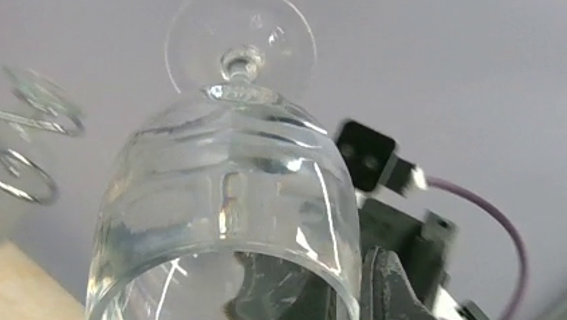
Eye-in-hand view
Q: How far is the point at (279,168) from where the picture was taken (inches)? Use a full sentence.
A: The point at (279,168) has a depth from the camera of 5.6 in.
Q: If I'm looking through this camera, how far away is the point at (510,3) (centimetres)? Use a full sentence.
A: From where the picture was taken, the point at (510,3) is about 77.5 cm away.
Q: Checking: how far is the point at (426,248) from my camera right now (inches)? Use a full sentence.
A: Looking through the camera, the point at (426,248) is about 12.5 in away.
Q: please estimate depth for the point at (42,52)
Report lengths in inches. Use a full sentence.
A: From where the picture was taken, the point at (42,52) is about 34.9 in away.
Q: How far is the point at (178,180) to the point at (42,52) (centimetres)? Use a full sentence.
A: The vector from the point at (178,180) to the point at (42,52) has a length of 82.6 cm.
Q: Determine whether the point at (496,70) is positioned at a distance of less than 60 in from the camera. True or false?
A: true
